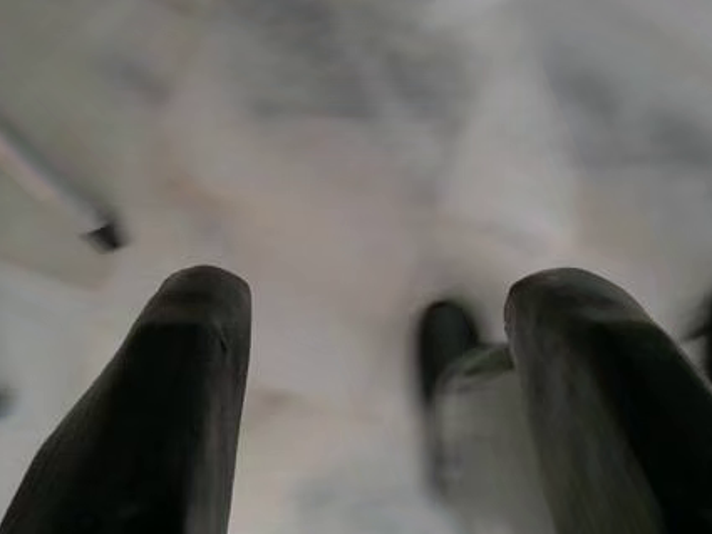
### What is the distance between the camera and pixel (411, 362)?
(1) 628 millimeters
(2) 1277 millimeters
(1)

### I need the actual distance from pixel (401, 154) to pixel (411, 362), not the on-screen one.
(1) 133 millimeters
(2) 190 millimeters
(2)

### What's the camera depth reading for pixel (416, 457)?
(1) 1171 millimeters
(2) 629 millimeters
(2)

